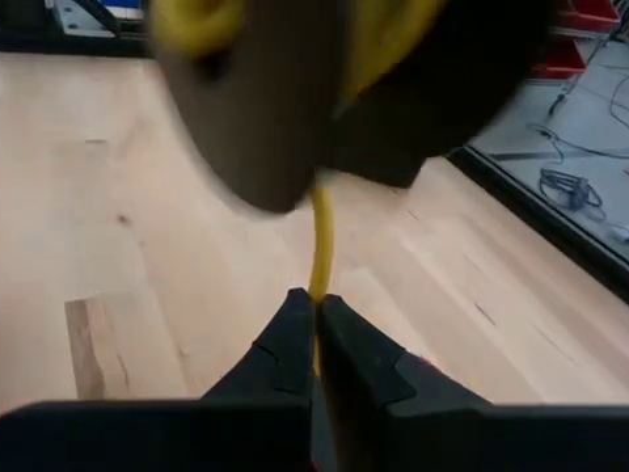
is the camera less than 11 centimeters away from the point at 345,269
Reply YES or NO. -> NO
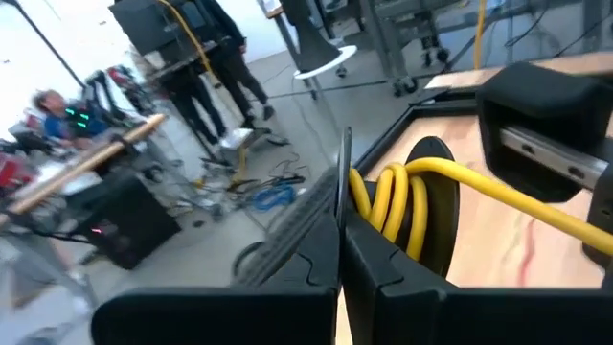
is the camera less than 100 centimeters away from the point at 218,63
Reply YES or NO. -> NO
